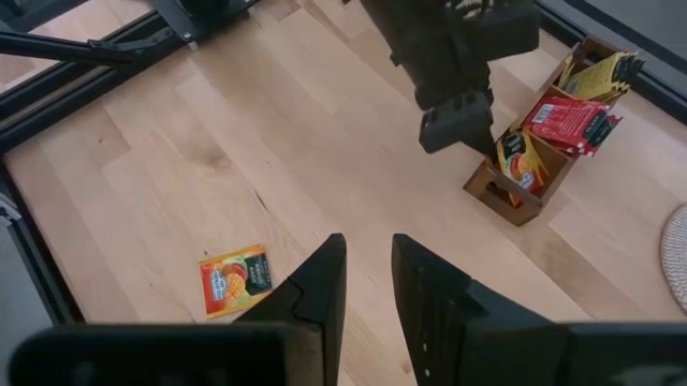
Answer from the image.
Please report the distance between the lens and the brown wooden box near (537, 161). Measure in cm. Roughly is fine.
41 cm.
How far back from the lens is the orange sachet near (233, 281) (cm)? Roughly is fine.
39 cm.
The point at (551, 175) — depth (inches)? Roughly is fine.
16 in.
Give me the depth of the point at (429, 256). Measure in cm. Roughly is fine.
9 cm.
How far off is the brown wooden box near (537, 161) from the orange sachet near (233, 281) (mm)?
377 mm.
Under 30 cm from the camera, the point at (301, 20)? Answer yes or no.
No.
